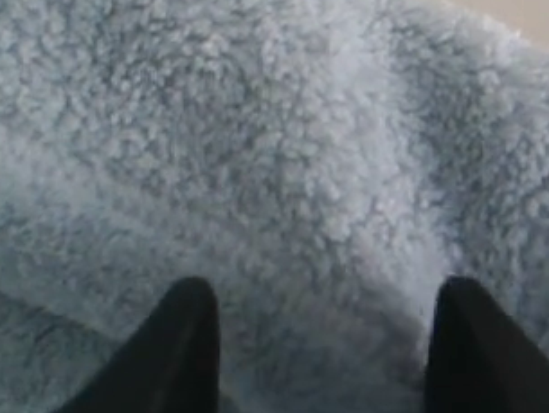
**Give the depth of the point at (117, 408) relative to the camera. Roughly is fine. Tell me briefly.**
3in from the camera.

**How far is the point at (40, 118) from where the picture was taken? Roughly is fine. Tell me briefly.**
Depth: 5in.

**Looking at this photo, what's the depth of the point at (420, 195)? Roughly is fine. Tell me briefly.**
Estimated at 5in.

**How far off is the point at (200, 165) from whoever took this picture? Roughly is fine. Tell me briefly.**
It's roughly 5in from the lens.

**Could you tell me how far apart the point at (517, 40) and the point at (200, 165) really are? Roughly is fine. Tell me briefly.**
Somewhere around 2in.

